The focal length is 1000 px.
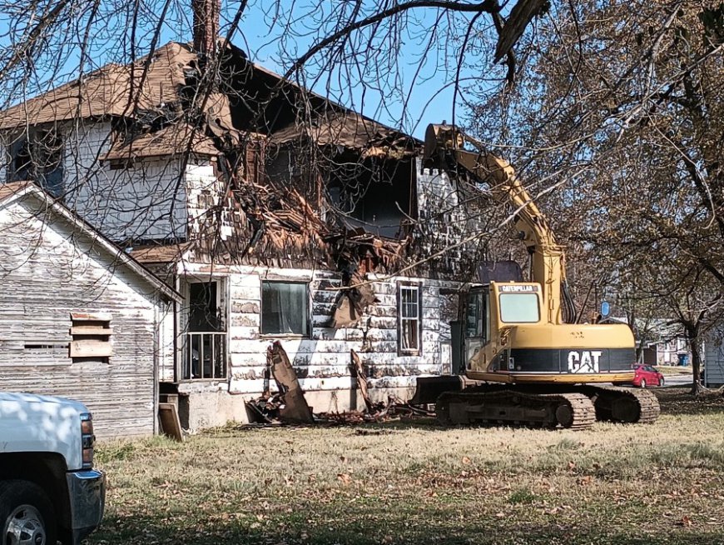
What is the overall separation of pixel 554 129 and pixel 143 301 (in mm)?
10597

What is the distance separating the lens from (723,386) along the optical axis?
35.2 metres

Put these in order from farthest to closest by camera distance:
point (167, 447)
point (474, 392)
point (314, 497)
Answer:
point (474, 392), point (167, 447), point (314, 497)

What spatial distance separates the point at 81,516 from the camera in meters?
7.77

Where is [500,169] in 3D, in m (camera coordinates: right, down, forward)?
(1.46, -1.08, 10.53)

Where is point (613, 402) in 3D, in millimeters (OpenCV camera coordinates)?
(5389, 2788, 21438)

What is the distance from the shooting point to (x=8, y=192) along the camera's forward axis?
16.2 m

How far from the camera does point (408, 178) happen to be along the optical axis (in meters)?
26.7

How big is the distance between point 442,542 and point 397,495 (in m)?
2.91

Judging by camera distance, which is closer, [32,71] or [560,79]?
[32,71]

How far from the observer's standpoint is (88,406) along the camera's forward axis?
1788 centimetres

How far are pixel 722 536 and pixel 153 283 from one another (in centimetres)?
1216

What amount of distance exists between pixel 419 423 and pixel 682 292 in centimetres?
1036

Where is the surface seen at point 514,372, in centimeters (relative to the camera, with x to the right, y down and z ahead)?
(307, 200, 2016)

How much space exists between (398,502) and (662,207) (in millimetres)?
13111

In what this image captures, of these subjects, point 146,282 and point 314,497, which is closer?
point 314,497

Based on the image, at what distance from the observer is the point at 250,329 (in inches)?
878

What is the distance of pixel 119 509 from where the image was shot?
1080cm

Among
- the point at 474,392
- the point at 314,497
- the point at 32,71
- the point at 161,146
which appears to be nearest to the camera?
the point at 32,71

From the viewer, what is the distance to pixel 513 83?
9195 millimetres

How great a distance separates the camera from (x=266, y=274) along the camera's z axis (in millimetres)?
22688

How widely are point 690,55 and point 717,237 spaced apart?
10.6 meters
